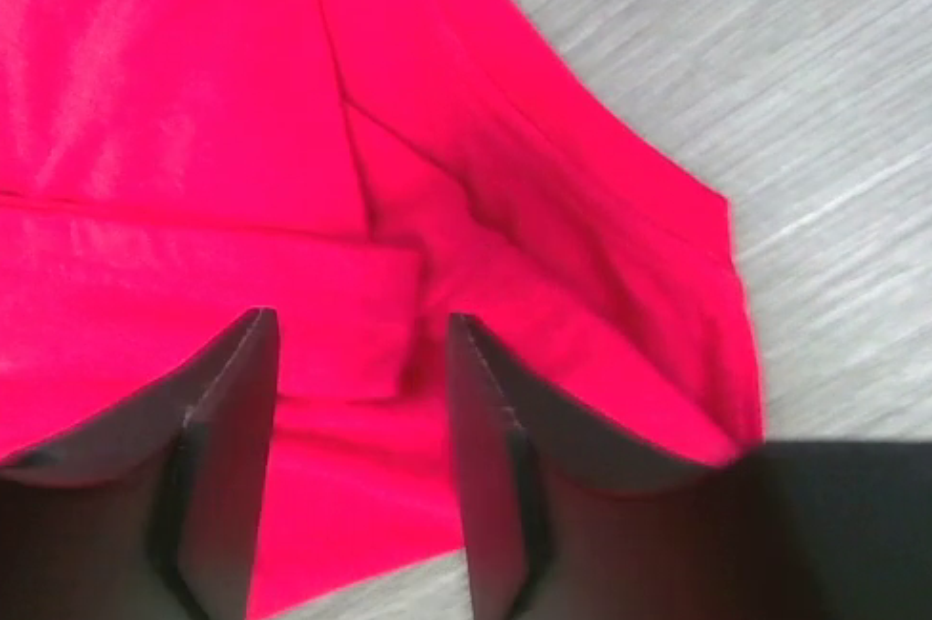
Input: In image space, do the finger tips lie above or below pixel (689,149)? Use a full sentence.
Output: The finger tips appear below pixel (689,149) in the 2D image.
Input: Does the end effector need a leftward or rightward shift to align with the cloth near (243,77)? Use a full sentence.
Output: To grasp the cloth near (243,77), the jaws have to slide left.
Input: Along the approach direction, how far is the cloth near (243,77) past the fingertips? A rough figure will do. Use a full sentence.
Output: The remaining forward travel before the fingers are even with the cloth near (243,77) is 9 cm.
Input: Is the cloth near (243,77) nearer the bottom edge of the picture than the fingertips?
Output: No.
